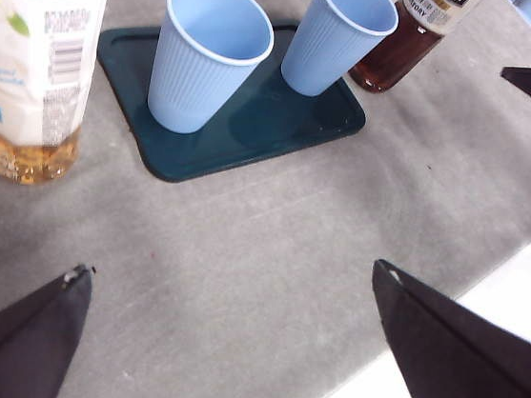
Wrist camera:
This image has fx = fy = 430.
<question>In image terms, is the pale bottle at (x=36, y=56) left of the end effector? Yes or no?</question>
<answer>yes</answer>
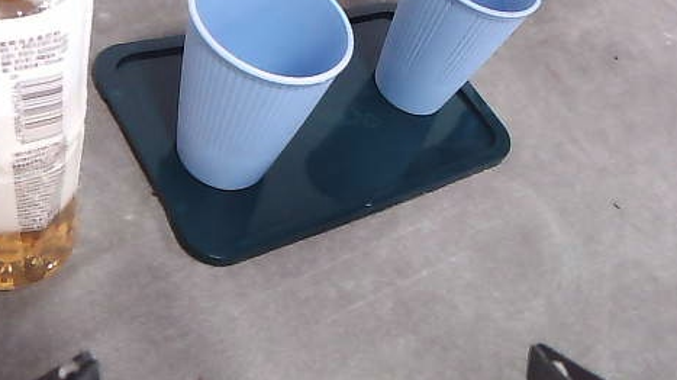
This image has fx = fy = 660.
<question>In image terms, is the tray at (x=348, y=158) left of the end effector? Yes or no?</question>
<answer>no</answer>
